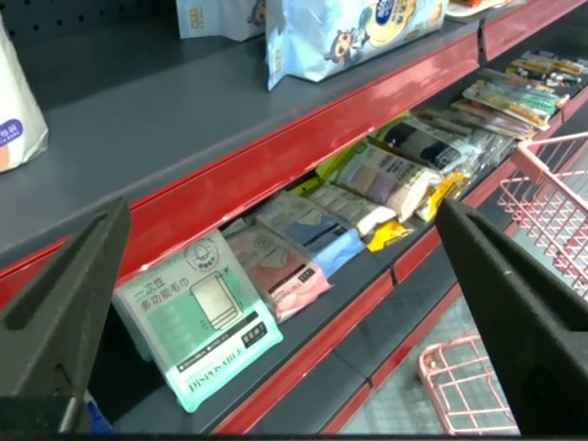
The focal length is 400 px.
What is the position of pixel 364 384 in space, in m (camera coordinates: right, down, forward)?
(0.171, 0.406, 0.990)

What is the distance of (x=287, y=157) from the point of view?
12.01 inches

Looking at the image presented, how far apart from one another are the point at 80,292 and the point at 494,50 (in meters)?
0.557

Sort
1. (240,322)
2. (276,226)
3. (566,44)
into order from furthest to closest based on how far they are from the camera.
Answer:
(566,44) > (276,226) > (240,322)

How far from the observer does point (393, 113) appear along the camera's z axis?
390mm

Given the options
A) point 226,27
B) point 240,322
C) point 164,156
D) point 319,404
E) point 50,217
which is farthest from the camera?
point 319,404

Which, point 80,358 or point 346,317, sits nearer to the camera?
point 80,358

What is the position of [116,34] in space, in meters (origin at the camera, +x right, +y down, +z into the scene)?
(-0.199, -0.208, 0.428)

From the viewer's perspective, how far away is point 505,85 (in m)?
1.257

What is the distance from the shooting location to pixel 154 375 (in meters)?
0.557

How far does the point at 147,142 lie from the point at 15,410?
234mm

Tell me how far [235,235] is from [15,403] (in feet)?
2.255

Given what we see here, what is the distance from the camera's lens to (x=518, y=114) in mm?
1135

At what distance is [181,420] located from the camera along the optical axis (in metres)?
0.519

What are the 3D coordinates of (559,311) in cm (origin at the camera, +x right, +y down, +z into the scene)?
(5.5, 1.9, 8.8)

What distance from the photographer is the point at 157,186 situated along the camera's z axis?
0.784ft

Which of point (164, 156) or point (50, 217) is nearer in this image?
point (50, 217)

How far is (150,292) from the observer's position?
53.9cm

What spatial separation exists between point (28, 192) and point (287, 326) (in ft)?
1.577

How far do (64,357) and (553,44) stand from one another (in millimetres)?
1864

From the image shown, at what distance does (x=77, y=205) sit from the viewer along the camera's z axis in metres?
0.218

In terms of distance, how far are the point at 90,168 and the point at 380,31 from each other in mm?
273

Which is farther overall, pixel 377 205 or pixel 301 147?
pixel 377 205
